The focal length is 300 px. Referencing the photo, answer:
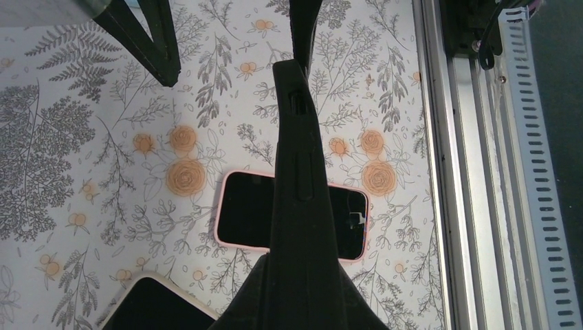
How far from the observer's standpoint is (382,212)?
31.8 centimetres

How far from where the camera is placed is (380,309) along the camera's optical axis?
0.30 m

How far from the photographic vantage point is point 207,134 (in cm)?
31.1

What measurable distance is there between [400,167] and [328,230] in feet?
0.93

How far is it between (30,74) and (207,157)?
199 millimetres

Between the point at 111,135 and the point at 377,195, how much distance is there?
0.928ft

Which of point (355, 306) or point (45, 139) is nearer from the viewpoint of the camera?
point (355, 306)

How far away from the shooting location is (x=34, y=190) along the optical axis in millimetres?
281

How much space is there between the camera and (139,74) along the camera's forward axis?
0.31 meters

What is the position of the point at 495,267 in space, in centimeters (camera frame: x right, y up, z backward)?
(22.0, -11.2, -31.9)

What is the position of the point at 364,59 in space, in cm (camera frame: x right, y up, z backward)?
(8.5, 12.4, -35.1)

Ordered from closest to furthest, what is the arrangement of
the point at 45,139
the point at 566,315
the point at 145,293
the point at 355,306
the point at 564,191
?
the point at 355,306 → the point at 145,293 → the point at 45,139 → the point at 566,315 → the point at 564,191

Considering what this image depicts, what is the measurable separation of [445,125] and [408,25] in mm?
133

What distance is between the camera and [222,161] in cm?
30.8

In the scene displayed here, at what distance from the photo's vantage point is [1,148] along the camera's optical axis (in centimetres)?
28.4

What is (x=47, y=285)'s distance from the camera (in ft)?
0.88

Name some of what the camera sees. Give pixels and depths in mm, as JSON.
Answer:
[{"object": "pink case", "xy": [240, 209], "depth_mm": 289}, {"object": "black phone case", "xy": [295, 179], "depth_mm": 78}, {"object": "aluminium rail", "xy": [467, 171], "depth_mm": 338}, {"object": "cream case", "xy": [148, 306], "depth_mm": 263}]

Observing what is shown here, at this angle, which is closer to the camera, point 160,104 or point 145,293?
point 145,293
